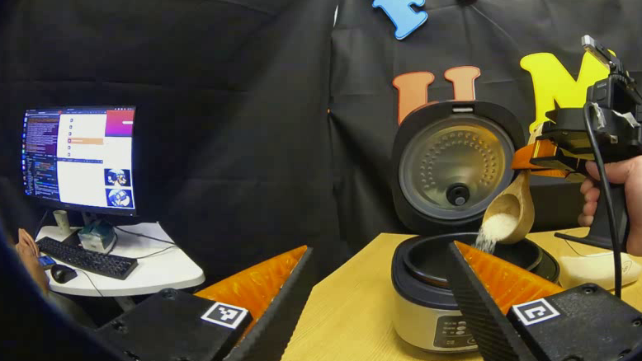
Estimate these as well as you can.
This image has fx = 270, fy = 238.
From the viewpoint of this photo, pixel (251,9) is seven hundred sixty-eight millimetres away.
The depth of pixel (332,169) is one thousand forty-nine millimetres.
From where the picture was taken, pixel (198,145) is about seven hundred eighty-one millimetres away.
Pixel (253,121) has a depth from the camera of eight hundred seventy millimetres.
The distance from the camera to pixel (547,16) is four hundred nineteen millimetres.
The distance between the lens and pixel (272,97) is eight hundred ninety-seven millimetres.
